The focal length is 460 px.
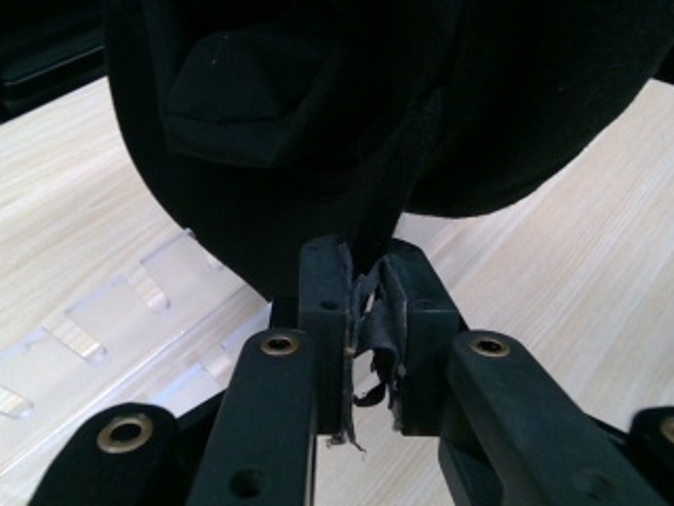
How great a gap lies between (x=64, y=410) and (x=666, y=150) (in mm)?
448

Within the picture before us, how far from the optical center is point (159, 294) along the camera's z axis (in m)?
0.23

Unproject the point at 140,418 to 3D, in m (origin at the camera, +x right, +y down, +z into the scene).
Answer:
(-0.026, 0.022, 0.059)

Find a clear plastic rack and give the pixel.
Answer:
(64,348)

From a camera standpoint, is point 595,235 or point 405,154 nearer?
point 405,154

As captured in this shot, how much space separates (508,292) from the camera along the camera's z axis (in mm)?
282

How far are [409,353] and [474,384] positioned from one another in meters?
0.02

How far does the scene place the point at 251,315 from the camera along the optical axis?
0.27 metres

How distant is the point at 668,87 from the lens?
1.388ft

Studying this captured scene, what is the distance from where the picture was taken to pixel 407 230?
1.025ft

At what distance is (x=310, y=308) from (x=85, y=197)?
326 millimetres

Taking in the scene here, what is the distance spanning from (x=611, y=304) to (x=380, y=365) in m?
0.24

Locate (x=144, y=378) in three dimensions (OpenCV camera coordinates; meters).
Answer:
(-0.106, 0.069, 0.245)

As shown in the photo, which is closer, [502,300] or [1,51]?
[502,300]

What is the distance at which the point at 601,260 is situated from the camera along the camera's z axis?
0.968ft

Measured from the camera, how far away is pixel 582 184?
341 mm

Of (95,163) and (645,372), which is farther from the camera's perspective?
(95,163)

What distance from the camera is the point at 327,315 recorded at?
0.08 meters
